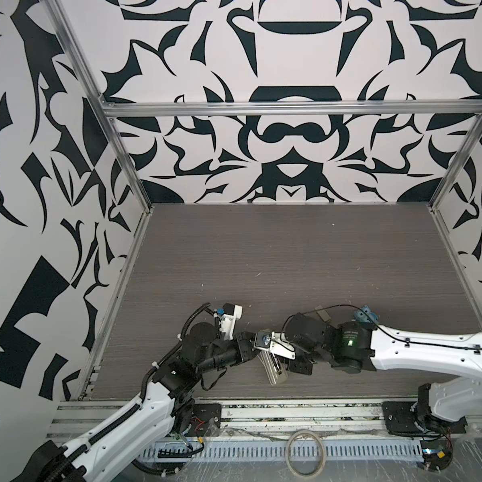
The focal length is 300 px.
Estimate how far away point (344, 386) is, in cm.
80.9
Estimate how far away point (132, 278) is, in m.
1.066
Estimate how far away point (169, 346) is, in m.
0.650
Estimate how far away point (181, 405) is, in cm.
62.5
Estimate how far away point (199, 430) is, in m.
0.733
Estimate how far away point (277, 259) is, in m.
1.057
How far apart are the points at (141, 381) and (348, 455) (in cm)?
50.3
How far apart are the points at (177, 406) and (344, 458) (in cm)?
40.9
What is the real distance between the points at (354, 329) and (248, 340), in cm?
29.5
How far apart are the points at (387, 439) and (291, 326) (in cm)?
42.7
